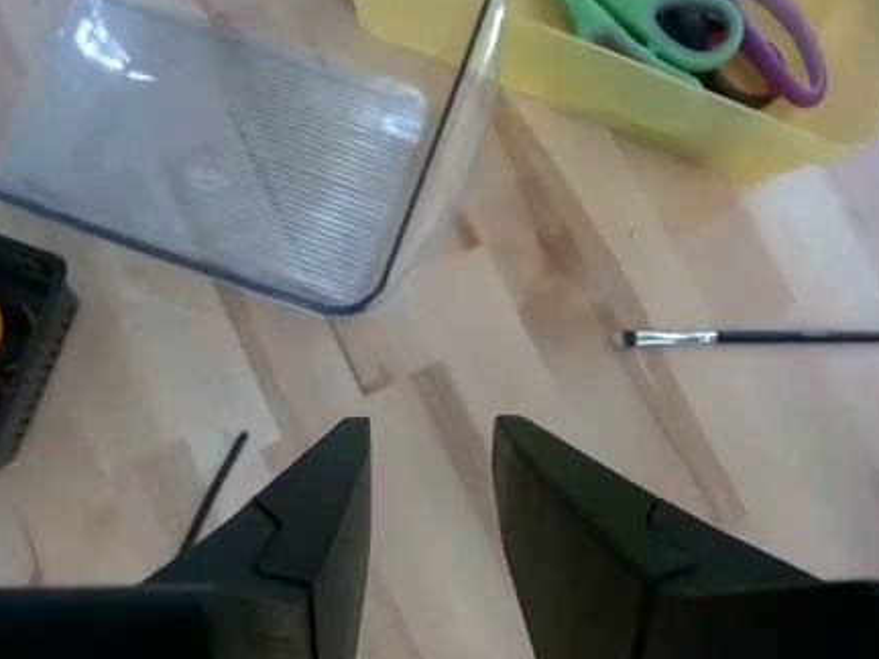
In normalised coordinates running from -1 at the right edge to +1 at the left edge, is the yellow plastic bin at [755, 143]'s horizontal coordinate negative or positive?
negative
If the image is split into two equal columns numbered 0 and 1 from the left, which holds the green scissors at [615, 9], column 0 or column 1?
column 1
